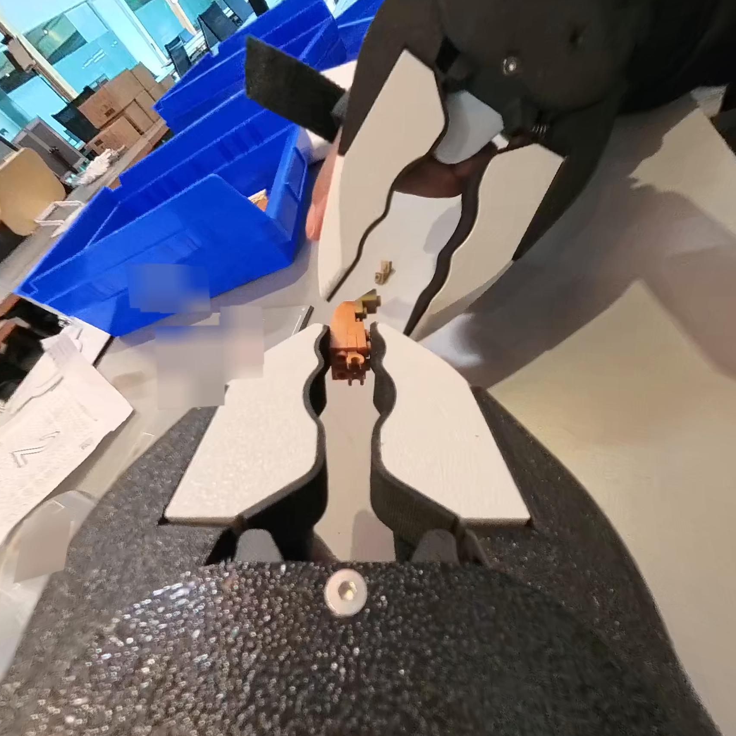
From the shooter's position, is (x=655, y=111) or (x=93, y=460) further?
(x=93, y=460)

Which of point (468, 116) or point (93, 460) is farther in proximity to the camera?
point (93, 460)

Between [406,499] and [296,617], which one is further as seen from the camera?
[406,499]

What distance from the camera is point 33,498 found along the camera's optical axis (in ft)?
0.911

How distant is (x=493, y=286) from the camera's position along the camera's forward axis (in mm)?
216

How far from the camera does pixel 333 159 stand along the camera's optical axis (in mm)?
146

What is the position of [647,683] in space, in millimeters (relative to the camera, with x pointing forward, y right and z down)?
(48, 35, 40)

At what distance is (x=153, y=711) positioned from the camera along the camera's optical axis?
1.54 inches

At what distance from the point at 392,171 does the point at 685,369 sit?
0.146 m

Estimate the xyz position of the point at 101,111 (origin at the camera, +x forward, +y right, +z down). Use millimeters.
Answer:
(2031, -1677, -1614)

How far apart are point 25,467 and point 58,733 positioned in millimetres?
398

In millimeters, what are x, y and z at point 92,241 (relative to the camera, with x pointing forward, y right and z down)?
(414, -349, -161)

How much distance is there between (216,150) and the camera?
414 millimetres

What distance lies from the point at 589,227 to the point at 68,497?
38.3 centimetres

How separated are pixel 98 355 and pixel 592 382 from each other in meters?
0.504

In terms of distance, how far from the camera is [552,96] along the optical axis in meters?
0.125

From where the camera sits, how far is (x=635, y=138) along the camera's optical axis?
0.756 ft

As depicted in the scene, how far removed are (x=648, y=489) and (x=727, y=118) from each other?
254mm

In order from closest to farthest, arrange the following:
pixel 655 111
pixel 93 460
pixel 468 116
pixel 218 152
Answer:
1. pixel 468 116
2. pixel 655 111
3. pixel 93 460
4. pixel 218 152

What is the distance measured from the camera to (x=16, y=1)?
14.185 ft

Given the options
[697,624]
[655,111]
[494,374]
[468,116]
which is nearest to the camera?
[697,624]

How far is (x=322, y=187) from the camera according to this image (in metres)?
0.150

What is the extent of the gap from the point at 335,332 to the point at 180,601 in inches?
3.71
